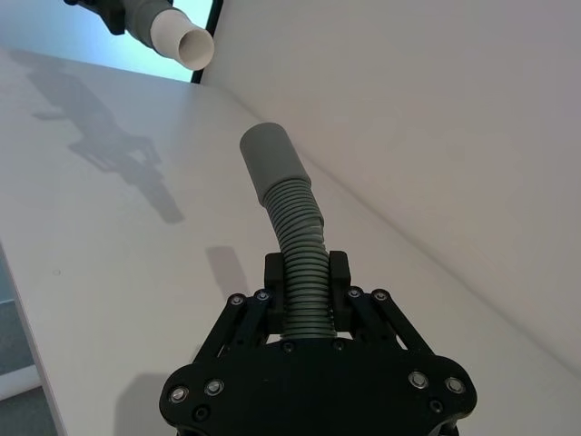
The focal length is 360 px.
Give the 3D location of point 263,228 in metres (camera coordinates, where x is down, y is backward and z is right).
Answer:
(0.013, -0.454, -0.036)

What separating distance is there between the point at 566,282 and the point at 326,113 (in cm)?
43.4

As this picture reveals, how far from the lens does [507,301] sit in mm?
496

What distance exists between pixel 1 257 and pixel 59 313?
0.087 metres

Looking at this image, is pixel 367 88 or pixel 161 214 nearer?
pixel 161 214

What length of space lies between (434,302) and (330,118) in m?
0.352

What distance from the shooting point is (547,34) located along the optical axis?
0.405 m

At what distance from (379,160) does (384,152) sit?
16mm

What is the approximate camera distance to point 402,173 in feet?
1.843

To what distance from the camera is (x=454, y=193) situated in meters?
0.515

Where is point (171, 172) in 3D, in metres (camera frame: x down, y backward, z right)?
(-0.061, -0.477, -0.162)

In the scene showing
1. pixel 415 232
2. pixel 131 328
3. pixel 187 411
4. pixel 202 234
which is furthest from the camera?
pixel 415 232

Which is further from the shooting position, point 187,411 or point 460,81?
point 460,81

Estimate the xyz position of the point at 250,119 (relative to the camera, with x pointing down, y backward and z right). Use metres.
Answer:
(-0.193, -0.699, -0.083)

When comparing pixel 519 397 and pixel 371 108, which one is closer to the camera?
pixel 519 397

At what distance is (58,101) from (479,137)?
59.8 cm

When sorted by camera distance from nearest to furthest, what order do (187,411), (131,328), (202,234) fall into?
1. (187,411)
2. (131,328)
3. (202,234)

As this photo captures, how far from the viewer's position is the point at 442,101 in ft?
1.642

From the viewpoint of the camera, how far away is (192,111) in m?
0.640

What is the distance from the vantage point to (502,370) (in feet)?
1.324

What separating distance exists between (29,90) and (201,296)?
42.4 cm

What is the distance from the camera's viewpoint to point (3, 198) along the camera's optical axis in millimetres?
348

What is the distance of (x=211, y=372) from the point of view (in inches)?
4.43
